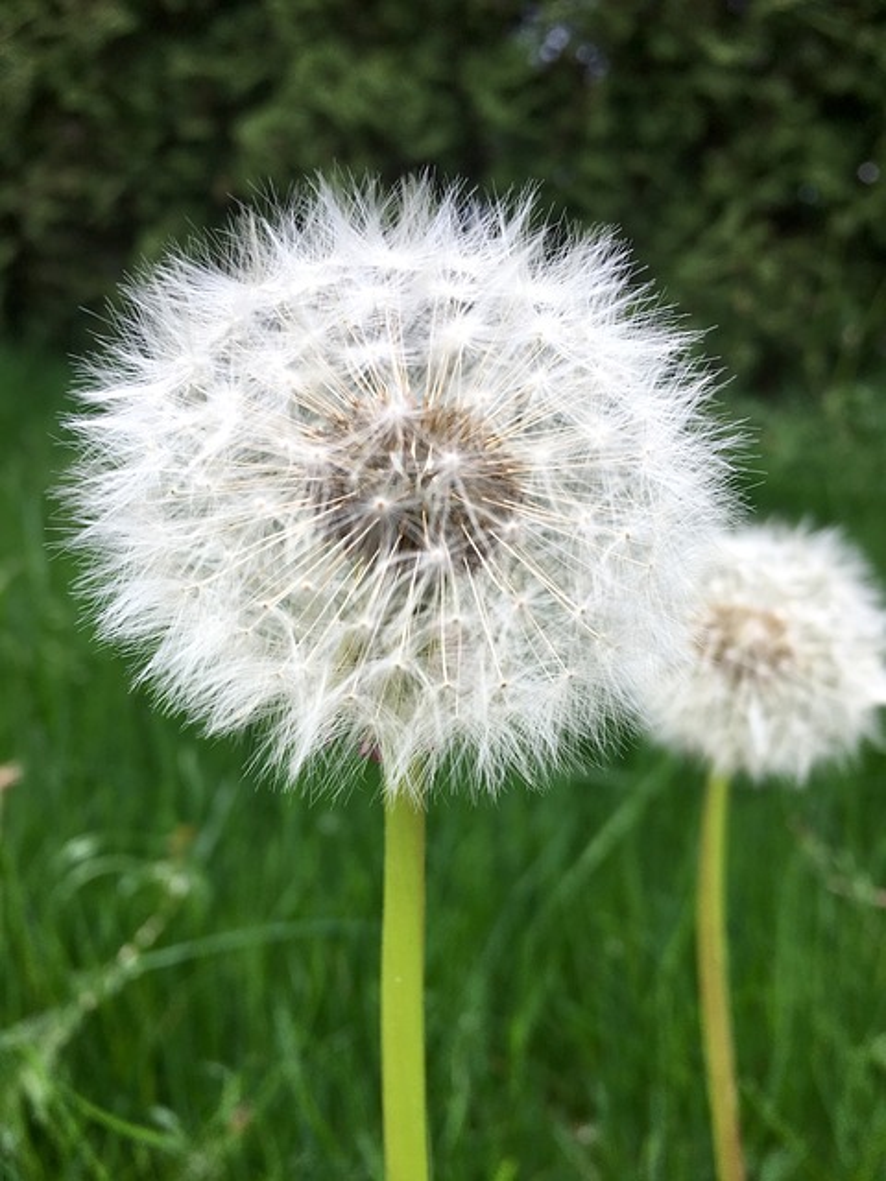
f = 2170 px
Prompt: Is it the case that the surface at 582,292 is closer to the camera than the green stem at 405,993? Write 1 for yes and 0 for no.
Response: 0

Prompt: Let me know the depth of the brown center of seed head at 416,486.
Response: The depth is 17 cm.

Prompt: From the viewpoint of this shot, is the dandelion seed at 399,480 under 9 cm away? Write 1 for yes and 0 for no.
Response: 0

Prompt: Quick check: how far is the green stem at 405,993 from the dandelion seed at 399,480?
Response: Straight line: 4 cm.

